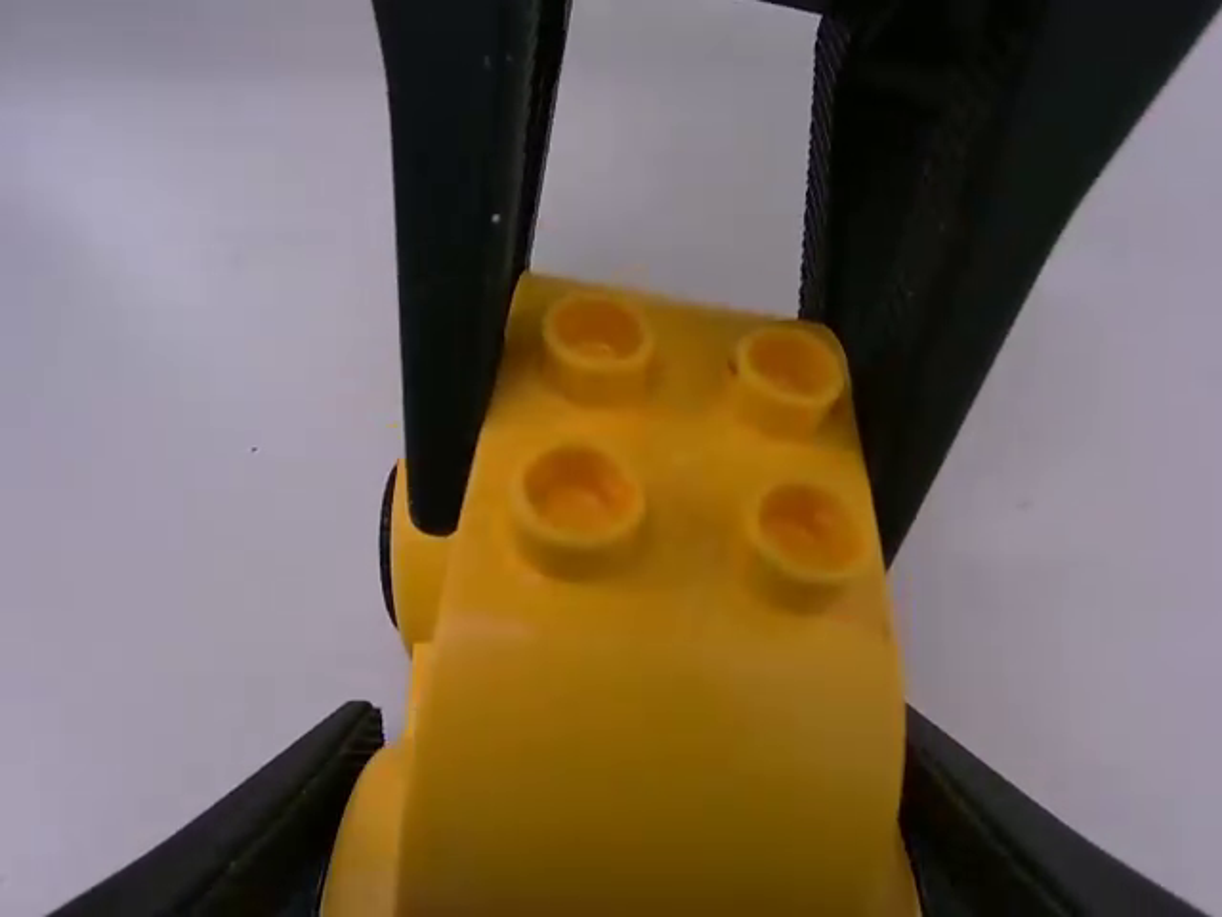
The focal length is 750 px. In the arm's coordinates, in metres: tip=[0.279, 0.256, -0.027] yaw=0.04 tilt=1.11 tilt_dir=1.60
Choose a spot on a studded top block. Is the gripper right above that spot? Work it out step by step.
Studded top block: at (659, 575)
Going straight down, the gripper lands at: (618, 741)
Offset right in the image ≈ 0.003 m
Offset up in the image ≈ -0.005 m (measured in the arm's xy plane; from this camera angle, the point appears above the landing spot)
Image right, in the arm's axes = (cos(yaw), sin(yaw)) = (cos(0.04), sin(0.04)) = (0.999, 0.040)
Image up, in the arm's axes = (-sin(yaw), cos(yaw)) = (-0.040, 0.999)
Move = offset right × image right + offset up × image up = 0.003 × (0.999, 0.040) + (-0.005) × (-0.040, 0.999) = (0.003, -0.005) m
Goal = tip + move = (0.279, 0.256) + (0.003, -0.005) = (0.282, 0.251) m
Distance to move = √(0.003² + (-0.005)²) = 0.006 m
Lined up (within 0.02 m)? 0.006 < 0.02, so yes
